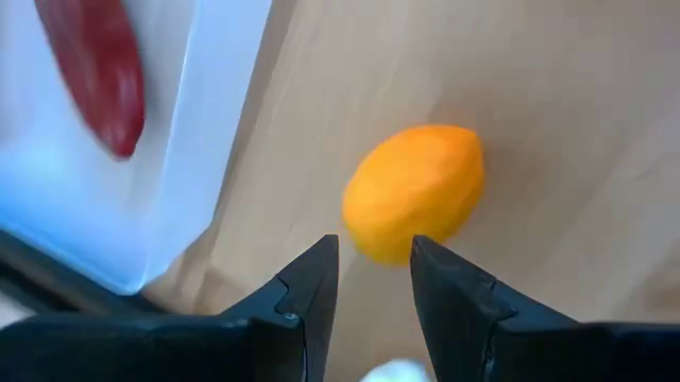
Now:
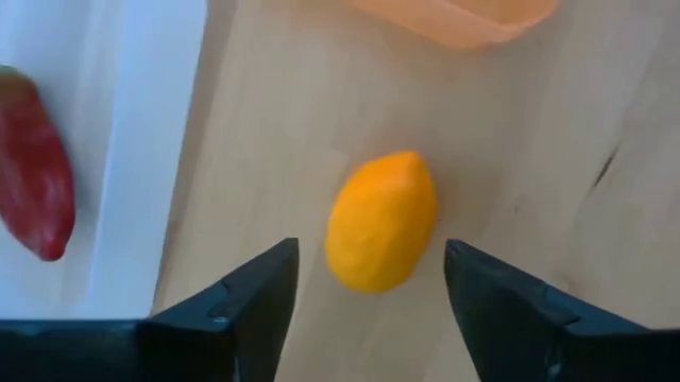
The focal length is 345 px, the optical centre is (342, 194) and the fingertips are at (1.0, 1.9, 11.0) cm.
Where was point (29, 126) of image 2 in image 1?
[103, 14]
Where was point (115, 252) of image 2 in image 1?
[181, 161]
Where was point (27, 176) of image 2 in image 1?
[101, 70]
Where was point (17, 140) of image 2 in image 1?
[92, 28]
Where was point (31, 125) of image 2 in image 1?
[105, 13]
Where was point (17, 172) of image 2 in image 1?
[92, 62]
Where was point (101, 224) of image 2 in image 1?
[171, 136]
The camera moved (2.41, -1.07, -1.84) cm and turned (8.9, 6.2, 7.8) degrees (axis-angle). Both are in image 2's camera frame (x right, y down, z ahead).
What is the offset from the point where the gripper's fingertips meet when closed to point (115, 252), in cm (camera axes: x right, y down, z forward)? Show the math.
In image 1: (181, 161)
Lens distortion: small, but the parallax is too slight for a reliable depth
Estimated depth: about 23.6 cm
Right of the camera: about -15.8 cm
Down from the camera: about 4.0 cm
Offset = (right, down, depth) - fingertips = (-15.8, 4.0, 23.6) - (1.0, 1.9, 11.0) = (-16.8, 2.1, 12.6) cm
Between the fingers? no
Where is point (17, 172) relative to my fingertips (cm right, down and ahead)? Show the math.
In image 1: (92, 62)
Lens distortion: small
Corrected for the turn = (92, 62) rotated by (-8.9, -6.2, -7.8) degrees = (29, 150)
Disparity in y = 150 - 172 = -22 px
Pixels from centre = 150 - 194 = -44 px
Depth = (focal length * move down - pixels from centre * move ahead) / disparity = (345 * (-1.07) - (-44) * (-1.84)) / (-22) = (-369.15 - 80.96) / (-22) = -450.11 / (-22) = 20.5 cm
Right of the camera: about -19.6 cm
Down from the camera: about -1.3 cm
Offset = (right, down, depth) - fingertips = (-19.6, -1.3, 20.5) - (1.0, 1.9, 11.0) = (-20.6, -3.2, 9.5) cm
Between the fingers? no
